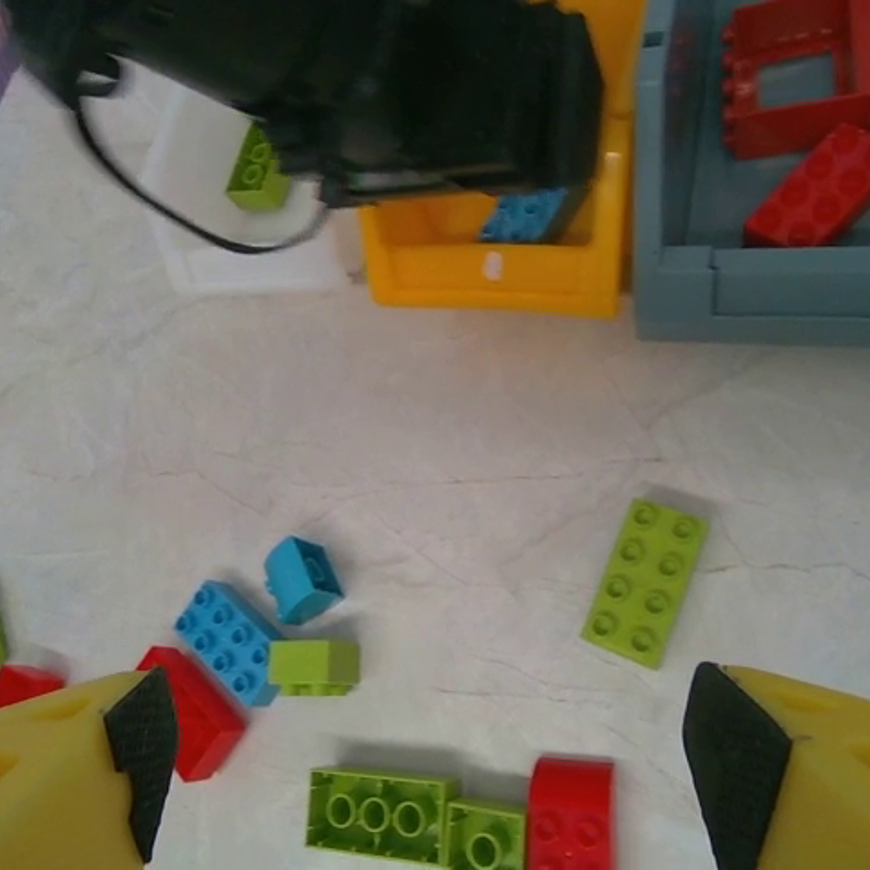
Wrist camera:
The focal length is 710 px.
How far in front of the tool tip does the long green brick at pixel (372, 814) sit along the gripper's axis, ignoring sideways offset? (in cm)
13.2 cm

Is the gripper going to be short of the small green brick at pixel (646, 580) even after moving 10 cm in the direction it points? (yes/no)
yes

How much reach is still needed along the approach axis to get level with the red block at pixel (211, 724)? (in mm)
176 mm

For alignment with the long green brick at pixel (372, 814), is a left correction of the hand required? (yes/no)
yes

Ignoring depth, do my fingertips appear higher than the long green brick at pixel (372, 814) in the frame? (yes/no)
yes

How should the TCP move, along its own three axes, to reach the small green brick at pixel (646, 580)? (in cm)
right: 9.1 cm, down: 10.7 cm and forward: 16.6 cm

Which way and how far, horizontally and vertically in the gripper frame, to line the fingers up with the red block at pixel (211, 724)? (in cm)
left: 10.1 cm and down: 20.1 cm

